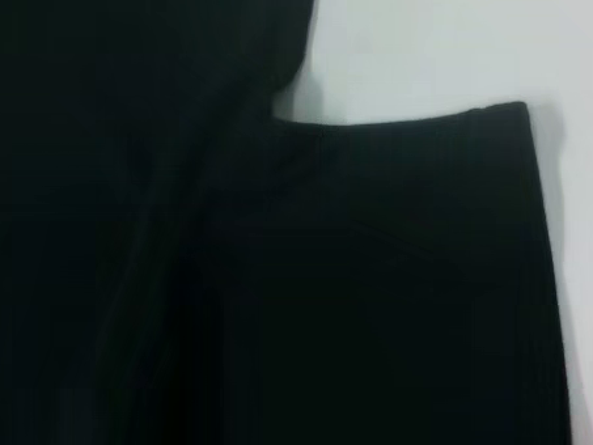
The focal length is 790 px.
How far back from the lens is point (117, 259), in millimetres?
Looks like 270 mm.
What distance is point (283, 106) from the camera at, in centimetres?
Maybe 26.4 cm.
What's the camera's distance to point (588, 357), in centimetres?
I'd estimate 20.9 cm.
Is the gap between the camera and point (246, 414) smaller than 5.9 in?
no
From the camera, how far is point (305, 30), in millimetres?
Maybe 268 mm.
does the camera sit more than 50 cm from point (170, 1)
no
